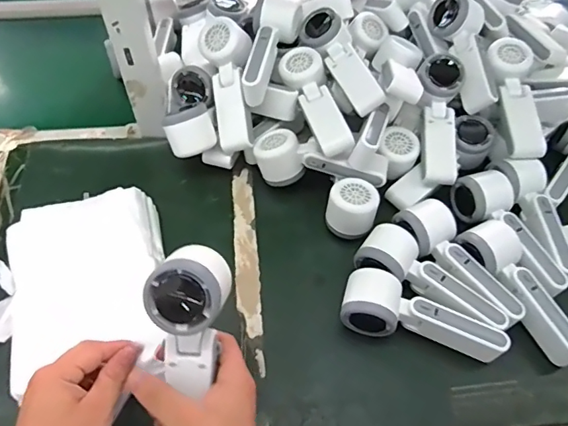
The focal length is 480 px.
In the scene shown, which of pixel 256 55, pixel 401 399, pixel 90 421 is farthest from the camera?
pixel 256 55

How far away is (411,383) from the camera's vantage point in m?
0.49

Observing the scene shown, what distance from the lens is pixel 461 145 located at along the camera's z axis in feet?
2.02

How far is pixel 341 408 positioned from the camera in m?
0.48

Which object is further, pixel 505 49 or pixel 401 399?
pixel 505 49

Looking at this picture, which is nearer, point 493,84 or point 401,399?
point 401,399

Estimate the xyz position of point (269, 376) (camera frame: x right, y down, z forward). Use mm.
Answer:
(-15, 169, 497)

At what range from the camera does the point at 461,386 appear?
0.49 m

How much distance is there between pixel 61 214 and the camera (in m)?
0.55

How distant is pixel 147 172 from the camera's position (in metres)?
0.63

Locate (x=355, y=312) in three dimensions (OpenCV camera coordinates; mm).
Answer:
(73, 102, 492)

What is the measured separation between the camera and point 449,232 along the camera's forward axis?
0.55m

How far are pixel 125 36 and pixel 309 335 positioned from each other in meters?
0.39

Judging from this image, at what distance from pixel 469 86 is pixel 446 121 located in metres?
0.06

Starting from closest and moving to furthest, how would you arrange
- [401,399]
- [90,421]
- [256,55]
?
[90,421] < [401,399] < [256,55]

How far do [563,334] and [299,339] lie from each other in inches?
10.65

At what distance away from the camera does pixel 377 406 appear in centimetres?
47.4

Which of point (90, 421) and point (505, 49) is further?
point (505, 49)

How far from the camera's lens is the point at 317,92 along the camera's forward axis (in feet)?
1.99

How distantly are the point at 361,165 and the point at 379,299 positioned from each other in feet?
0.52

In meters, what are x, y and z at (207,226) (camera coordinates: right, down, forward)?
(-0.094, 0.017, 0.593)

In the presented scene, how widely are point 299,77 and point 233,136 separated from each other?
0.11 meters

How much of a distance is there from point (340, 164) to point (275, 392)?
0.27m
